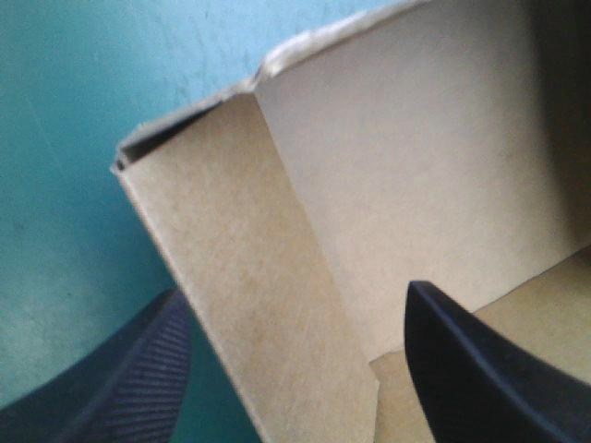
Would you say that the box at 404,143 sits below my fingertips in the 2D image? No
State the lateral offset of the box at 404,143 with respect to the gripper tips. 0.07 metres right
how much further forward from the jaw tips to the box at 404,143 Roughly 0.16 metres
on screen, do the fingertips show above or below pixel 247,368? Above
